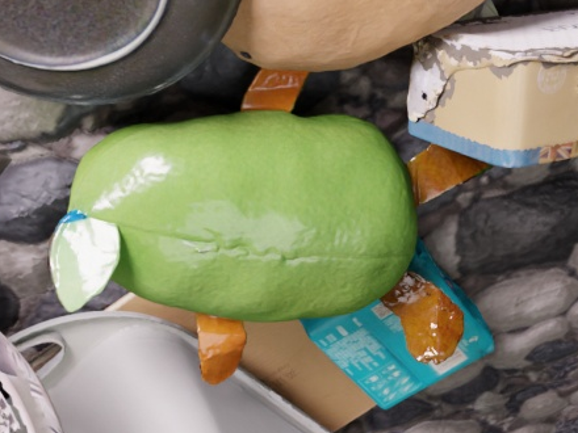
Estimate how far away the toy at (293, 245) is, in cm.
66.4
